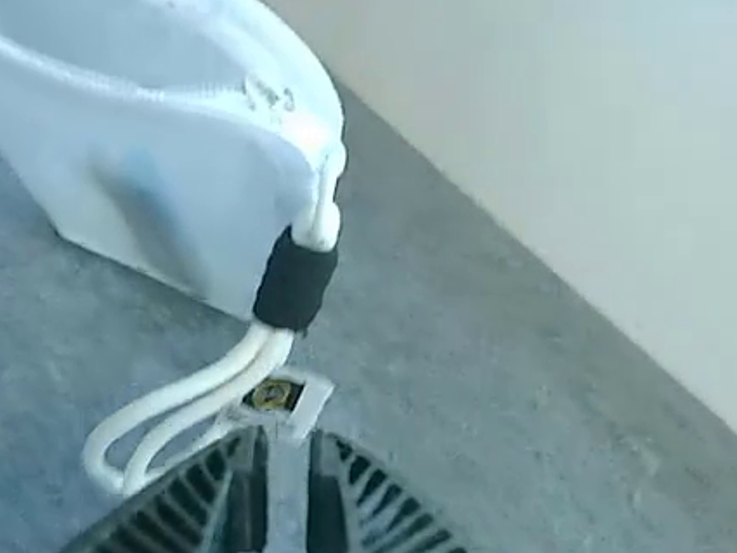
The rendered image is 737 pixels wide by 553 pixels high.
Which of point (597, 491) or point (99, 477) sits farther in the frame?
point (597, 491)

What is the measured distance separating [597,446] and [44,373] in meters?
0.270

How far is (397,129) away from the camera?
605 mm

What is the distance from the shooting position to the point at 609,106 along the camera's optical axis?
0.493m

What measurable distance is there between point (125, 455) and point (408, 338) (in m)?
0.172

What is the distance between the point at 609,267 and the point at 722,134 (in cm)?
10.3

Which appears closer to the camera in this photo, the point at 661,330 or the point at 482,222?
the point at 661,330

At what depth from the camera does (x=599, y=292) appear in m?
0.515

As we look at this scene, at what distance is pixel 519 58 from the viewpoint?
53.0 cm

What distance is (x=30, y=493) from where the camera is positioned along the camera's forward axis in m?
0.252

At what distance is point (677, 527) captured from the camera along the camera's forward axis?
38.1cm

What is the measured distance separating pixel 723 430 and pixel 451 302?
0.574ft

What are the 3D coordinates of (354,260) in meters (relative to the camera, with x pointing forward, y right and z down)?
(0.443, -0.008, -0.009)

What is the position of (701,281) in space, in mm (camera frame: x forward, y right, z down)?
(472, 195, 3)

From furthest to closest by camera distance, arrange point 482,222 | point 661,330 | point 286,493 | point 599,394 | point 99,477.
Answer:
1. point 482,222
2. point 661,330
3. point 599,394
4. point 286,493
5. point 99,477

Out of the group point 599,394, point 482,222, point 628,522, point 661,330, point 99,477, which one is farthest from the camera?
point 482,222

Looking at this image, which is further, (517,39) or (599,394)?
(517,39)

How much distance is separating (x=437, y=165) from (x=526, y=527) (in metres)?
0.312

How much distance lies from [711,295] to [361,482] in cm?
40.8

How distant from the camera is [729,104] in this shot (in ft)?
1.466

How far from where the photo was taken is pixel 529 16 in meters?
0.520

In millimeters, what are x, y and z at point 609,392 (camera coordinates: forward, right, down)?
(447, 135, 66)

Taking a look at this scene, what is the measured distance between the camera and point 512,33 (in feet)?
1.738
